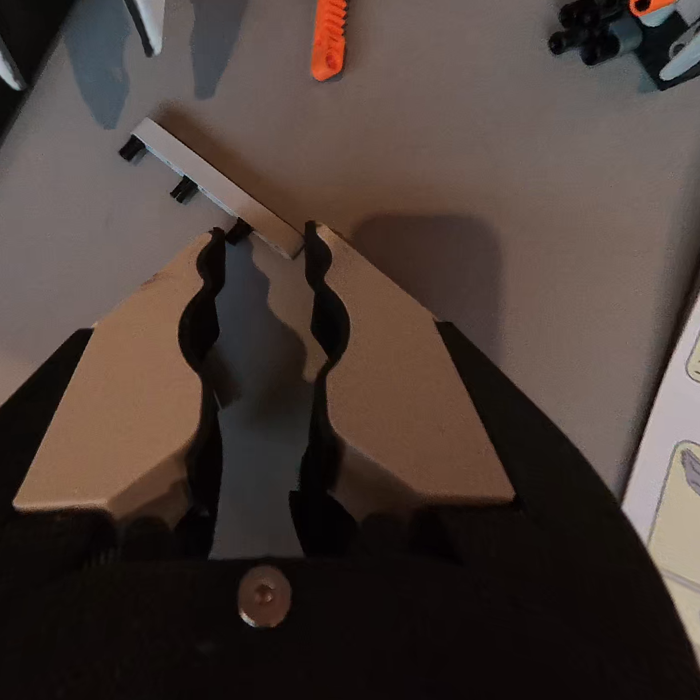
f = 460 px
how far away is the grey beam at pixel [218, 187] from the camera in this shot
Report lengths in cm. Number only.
14.0

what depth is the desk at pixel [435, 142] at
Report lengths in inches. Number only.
6.1

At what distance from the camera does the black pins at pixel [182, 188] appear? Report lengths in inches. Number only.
5.6

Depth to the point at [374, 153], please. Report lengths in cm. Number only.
15.4

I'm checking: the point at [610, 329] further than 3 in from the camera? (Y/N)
Y

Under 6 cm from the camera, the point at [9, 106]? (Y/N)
N

